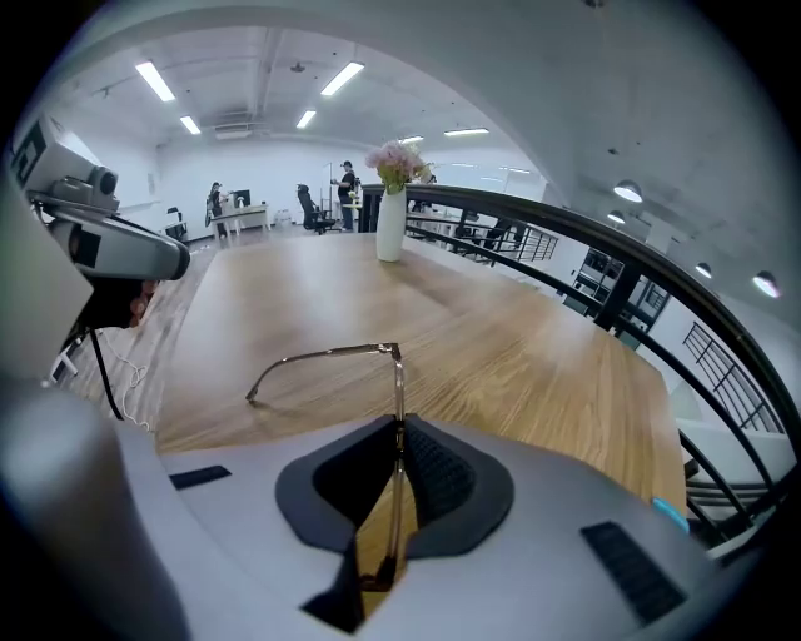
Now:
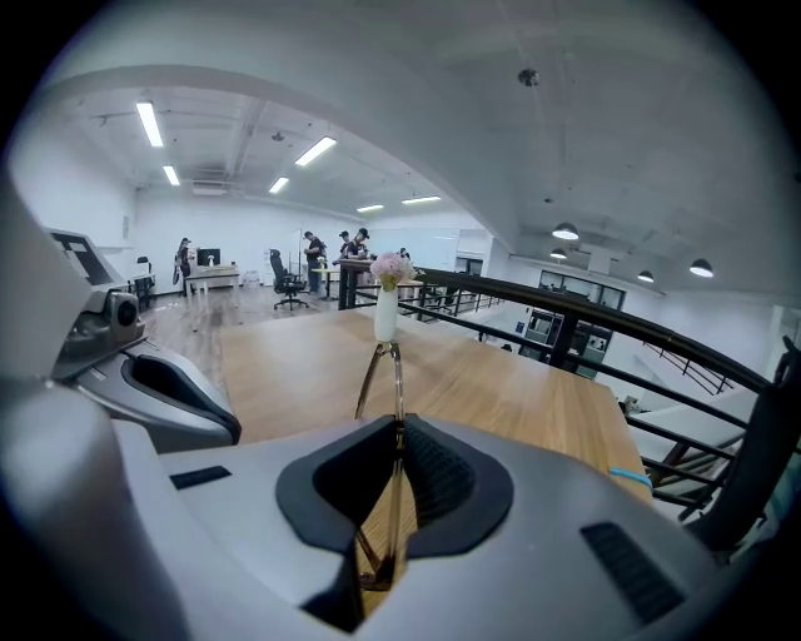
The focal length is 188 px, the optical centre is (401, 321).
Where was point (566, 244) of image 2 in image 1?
[626, 208]
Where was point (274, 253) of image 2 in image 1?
[302, 188]
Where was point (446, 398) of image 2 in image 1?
[440, 330]
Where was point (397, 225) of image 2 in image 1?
[439, 160]
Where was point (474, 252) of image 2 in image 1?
[524, 197]
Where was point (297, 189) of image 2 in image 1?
[327, 122]
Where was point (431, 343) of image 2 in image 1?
[446, 269]
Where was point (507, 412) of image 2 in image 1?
[531, 368]
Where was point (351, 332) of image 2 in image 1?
[351, 250]
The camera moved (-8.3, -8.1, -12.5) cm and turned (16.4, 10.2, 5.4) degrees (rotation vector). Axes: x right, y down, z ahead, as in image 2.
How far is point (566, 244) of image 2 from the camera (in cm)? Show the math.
In image 1: (626, 208)
Lens distortion: too large to triangulate
Depth by eye ≈ 433.9 cm
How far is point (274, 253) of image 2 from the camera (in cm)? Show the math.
In image 1: (302, 188)
Lens distortion: too large to triangulate
Depth by eye ≈ 300.1 cm
